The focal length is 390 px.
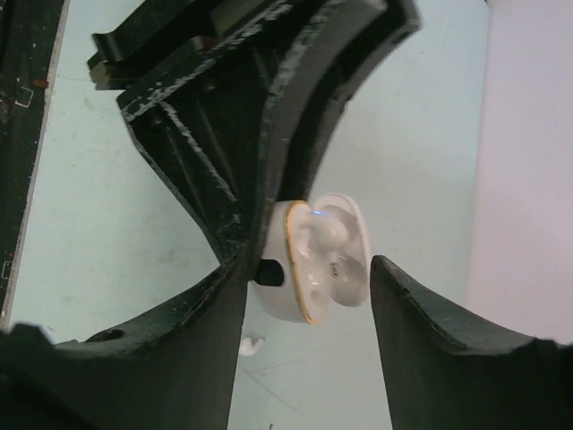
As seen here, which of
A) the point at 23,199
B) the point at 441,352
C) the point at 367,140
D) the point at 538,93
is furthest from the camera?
the point at 538,93

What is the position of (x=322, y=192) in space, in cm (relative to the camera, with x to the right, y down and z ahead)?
(4.4, -2.7, 46.4)

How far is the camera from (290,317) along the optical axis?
0.164 metres

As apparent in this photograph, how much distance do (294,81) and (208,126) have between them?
43mm

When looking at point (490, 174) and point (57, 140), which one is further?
point (490, 174)

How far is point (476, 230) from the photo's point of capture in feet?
2.385

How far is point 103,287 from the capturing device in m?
0.309

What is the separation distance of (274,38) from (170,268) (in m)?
0.267

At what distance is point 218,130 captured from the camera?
0.142 m

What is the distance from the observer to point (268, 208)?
0.479 feet

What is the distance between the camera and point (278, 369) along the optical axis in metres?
0.427

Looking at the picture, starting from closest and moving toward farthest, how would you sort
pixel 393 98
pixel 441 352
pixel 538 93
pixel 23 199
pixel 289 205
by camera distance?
pixel 441 352
pixel 289 205
pixel 23 199
pixel 393 98
pixel 538 93

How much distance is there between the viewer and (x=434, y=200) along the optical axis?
637 mm

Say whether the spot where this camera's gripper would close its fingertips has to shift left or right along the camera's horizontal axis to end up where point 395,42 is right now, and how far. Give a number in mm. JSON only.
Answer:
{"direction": "right", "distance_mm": 32}

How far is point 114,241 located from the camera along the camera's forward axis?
313 millimetres

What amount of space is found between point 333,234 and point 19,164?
0.234m

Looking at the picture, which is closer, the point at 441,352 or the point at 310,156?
the point at 441,352

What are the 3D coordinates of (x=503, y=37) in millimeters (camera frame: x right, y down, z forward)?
(434, -356, 741)

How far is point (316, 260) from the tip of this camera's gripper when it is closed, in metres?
0.015

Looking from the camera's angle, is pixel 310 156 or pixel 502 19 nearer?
pixel 310 156

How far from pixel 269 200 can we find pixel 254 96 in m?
0.037

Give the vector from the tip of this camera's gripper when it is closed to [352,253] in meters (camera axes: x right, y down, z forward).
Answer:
(0.021, -0.001, 0.018)

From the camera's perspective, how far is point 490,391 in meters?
0.050

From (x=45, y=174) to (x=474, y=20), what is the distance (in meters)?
0.774

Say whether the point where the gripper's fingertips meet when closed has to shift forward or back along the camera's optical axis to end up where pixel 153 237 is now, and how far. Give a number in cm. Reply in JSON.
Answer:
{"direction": "forward", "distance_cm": 18.4}

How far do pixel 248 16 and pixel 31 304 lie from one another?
266 mm

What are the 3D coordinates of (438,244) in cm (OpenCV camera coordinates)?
(26.1, 5.0, 64.7)
